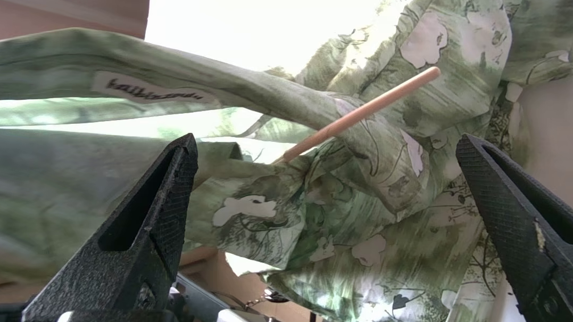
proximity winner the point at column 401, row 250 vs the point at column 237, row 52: the point at column 401, row 250
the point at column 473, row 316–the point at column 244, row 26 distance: 19.6 inches
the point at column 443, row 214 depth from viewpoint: 13.1 inches
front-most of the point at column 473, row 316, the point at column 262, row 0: the point at column 473, row 316
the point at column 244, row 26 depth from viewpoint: 21.6 inches
